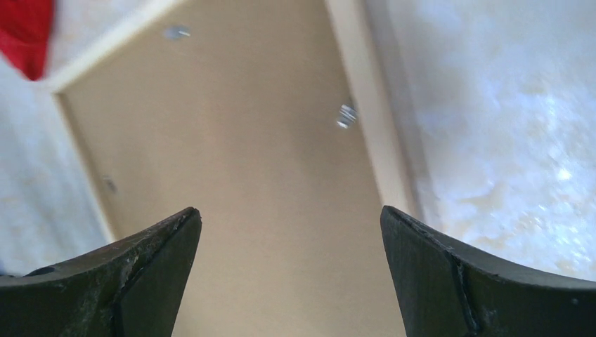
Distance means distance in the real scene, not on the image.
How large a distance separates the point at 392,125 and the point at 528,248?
107 mm

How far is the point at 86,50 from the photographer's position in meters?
0.302

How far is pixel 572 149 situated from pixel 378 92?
0.345 feet

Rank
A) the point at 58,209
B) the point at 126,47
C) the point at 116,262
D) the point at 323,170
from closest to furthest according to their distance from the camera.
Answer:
1. the point at 116,262
2. the point at 323,170
3. the point at 126,47
4. the point at 58,209

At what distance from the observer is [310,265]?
0.250 meters

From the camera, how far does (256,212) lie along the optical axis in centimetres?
26.0

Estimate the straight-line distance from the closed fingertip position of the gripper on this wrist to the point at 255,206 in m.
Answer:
0.114

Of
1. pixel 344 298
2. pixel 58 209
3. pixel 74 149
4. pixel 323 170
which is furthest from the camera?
pixel 58 209

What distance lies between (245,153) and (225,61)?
0.073m

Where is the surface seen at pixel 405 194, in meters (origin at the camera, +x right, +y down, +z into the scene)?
(0.070, 0.016, 0.200)

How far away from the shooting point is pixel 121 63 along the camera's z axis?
28.4 cm

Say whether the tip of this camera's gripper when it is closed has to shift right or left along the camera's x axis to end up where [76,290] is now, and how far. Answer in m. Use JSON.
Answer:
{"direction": "left", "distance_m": 0.044}

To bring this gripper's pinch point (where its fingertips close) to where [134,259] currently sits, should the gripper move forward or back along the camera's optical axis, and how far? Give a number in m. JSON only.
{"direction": "back", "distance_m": 0.062}

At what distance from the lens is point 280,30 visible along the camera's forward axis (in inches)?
8.17

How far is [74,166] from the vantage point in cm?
37.0

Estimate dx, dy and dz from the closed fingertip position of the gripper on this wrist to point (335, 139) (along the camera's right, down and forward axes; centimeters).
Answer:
(3.0, -4.2, 6.2)

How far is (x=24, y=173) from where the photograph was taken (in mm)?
434

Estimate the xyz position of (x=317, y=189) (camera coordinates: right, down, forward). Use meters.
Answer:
(0.014, 0.014, 0.228)

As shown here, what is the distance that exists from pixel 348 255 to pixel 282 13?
17.9 centimetres

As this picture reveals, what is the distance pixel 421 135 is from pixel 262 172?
0.402ft

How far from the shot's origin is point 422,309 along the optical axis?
101mm

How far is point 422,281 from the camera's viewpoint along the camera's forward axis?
101 mm

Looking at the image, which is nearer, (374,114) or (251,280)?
(374,114)

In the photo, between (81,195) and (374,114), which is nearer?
(374,114)

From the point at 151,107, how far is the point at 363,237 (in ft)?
0.729

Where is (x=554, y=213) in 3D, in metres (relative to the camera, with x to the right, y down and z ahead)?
(0.141, 0.024, 0.166)

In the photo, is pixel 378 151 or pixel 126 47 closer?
pixel 378 151
